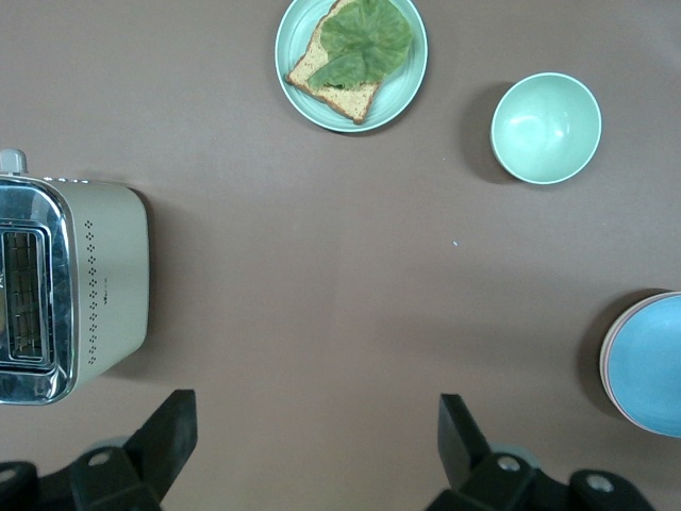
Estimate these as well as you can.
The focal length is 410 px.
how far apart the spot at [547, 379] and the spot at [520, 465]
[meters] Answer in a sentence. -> The segment joining the spot at [547, 379] and the spot at [520, 465] has a length of 0.573 m.
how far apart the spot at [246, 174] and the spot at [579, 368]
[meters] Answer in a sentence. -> The segment joining the spot at [246, 174] and the spot at [579, 368] has a length of 0.557 m.
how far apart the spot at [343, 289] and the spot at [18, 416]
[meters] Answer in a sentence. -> The segment joining the spot at [343, 289] and the spot at [18, 416] has a length of 0.546 m.
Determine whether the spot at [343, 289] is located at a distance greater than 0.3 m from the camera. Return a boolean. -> True
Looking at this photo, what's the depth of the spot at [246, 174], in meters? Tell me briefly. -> The spot at [246, 174] sits 0.580 m from the camera.
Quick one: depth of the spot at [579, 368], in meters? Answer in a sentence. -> The spot at [579, 368] lies at roughly 0.598 m from the camera.
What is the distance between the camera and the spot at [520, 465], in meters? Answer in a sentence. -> From the lens, the spot at [520, 465] is about 0.103 m away.
